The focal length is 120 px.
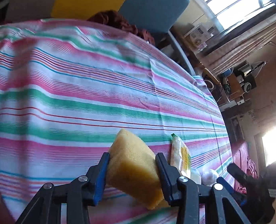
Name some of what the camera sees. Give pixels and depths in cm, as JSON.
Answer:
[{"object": "striped bench", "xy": [75, 95], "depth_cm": 16.1}, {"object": "yellow sponge", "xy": [133, 169], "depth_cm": 8.5}]

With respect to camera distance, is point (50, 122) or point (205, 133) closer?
point (50, 122)

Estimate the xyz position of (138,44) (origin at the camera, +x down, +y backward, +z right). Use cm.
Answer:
(-19.0, -30.6, 0.3)

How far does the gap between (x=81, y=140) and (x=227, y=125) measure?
274.5cm

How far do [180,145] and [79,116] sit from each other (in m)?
0.18

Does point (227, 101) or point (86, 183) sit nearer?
point (86, 183)

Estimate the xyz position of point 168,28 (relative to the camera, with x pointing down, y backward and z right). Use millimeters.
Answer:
(-593, -696, 217)

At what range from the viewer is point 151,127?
0.23m

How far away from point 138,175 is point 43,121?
0.405ft

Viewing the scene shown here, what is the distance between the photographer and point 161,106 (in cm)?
27.0

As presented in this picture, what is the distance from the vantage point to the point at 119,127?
18.4 cm

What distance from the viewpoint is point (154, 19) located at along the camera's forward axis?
24.47 inches

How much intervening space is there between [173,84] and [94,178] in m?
0.34

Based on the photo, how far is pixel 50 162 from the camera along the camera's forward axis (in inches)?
4.10

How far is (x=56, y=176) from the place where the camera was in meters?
0.10

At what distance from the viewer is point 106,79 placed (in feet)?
0.69

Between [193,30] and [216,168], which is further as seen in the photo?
[193,30]

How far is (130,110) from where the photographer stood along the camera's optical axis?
0.697 feet
